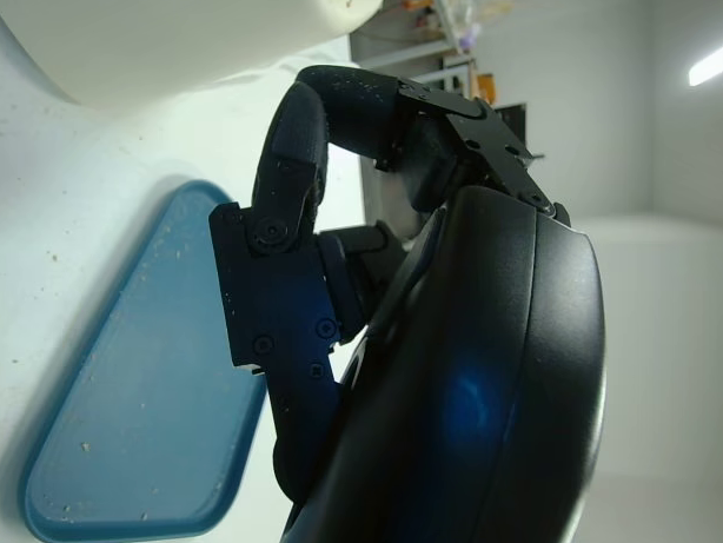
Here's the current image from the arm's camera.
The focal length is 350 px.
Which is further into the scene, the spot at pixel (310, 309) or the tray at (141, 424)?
tray at (141, 424)
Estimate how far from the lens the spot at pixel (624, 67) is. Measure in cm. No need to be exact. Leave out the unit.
325
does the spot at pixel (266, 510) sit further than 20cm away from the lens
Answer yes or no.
yes
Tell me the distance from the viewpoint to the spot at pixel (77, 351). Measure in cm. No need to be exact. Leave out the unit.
20
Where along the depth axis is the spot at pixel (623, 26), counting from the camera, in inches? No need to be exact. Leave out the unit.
127
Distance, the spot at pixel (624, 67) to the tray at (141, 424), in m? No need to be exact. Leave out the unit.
4.43
